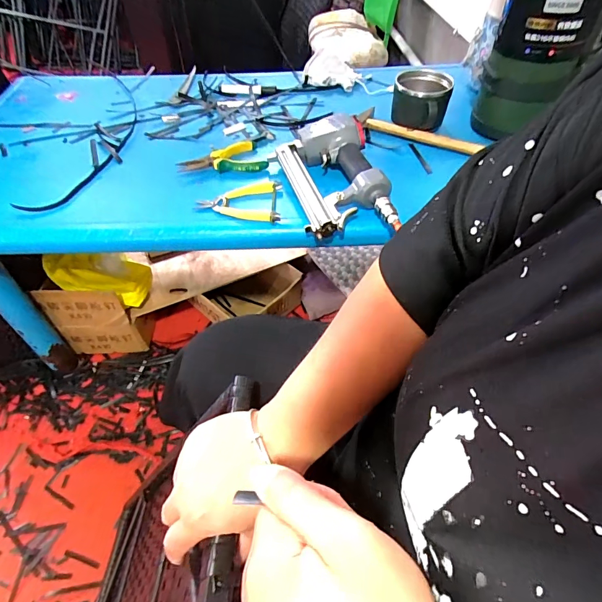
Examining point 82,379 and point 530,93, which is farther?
point 82,379

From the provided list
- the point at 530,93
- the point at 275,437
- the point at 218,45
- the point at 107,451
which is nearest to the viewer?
the point at 275,437

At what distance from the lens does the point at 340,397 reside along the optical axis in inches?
11.35

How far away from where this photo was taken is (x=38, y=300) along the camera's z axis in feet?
2.783

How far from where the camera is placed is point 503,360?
7.07 inches

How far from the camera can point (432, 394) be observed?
0.686 feet

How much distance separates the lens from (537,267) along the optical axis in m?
0.200

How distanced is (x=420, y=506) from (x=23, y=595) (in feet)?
2.833

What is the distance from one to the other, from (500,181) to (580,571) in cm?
20.7

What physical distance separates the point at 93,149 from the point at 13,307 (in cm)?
36.3

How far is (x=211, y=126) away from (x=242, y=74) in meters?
0.243

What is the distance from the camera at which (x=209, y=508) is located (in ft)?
0.864

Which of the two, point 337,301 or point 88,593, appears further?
point 337,301

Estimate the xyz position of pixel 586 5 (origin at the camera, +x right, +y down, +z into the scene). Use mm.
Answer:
(410, -424, 548)

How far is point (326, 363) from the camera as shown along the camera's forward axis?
294 millimetres

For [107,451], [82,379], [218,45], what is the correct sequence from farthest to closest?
1. [218,45]
2. [82,379]
3. [107,451]

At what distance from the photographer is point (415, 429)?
21.5 cm

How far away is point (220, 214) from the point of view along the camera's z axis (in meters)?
0.586

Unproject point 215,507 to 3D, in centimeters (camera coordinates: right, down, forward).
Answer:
(-5.9, 14.2, 26.3)

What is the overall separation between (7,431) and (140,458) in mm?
324

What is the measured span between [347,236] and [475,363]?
1.340 ft

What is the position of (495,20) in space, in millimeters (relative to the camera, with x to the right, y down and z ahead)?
(379, -549, 746)
